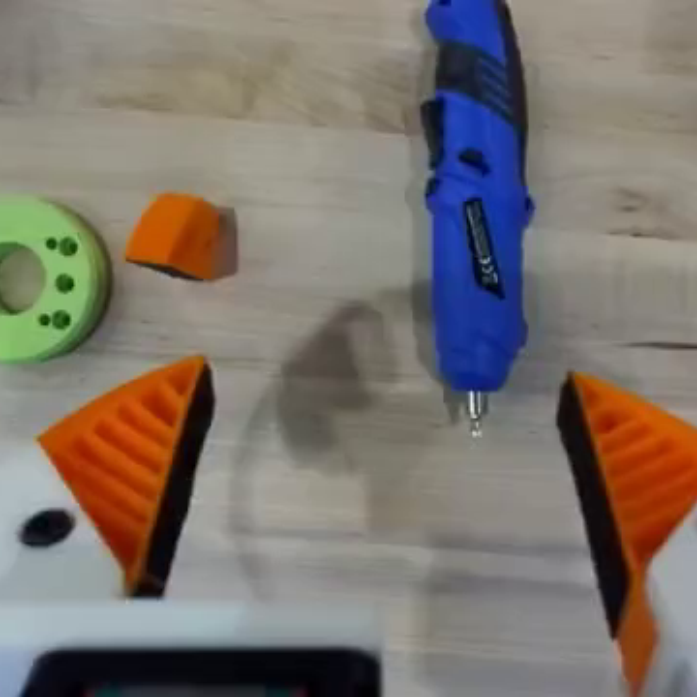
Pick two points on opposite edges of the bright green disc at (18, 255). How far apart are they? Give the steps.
True span ≈ 8.5 cm
Endpoints: (18, 198), (18, 361)
Span in pixels = 361 − 198 = 163 px
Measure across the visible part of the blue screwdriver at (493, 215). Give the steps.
True span ≈ 5.1 cm
Endpoints: (433, 218), (532, 214)
Span in pixels = √((532 − 433)² + (218 − 214)²) = 99 px
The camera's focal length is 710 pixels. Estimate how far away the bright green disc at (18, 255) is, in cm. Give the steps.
Distance = focal length × true span ÷ span in pixels = 710 × 8.5 ÷ 163 = 37.0 cm
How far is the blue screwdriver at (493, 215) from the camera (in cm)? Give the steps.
Distance = focal length × true span ÷ span in pixels = 710 × 5.1 ÷ 99 = 36.6 cm
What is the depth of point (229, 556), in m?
0.389
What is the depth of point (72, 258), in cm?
36.7
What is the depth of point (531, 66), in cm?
39.0
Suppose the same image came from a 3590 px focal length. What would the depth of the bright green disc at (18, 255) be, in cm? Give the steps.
Distance = focal length × true span ÷ span in pixels = 3590 × 8.5 ÷ 163 = 187.2 cm
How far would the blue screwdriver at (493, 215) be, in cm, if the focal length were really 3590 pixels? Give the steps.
Distance = focal length × true span ÷ span in pixels = 3590 × 5.1 ÷ 99 = 184.9 cm
